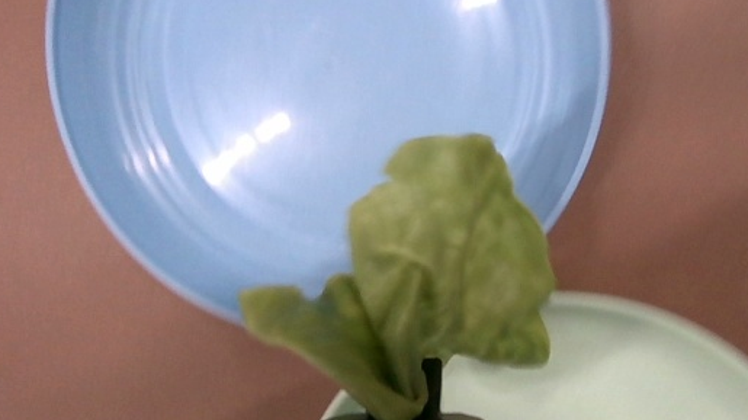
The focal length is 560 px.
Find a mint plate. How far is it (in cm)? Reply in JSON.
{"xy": [677, 412], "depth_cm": 21.2}
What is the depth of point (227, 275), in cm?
21.7
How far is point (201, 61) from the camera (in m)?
0.215
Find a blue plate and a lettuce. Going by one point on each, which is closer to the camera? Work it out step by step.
Blue plate: pixel (328, 19), depth ~ 21.1 cm
Lettuce: pixel (423, 265), depth ~ 13.2 cm
Depths: 13.2 < 21.1
Answer: lettuce
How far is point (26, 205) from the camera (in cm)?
24.1
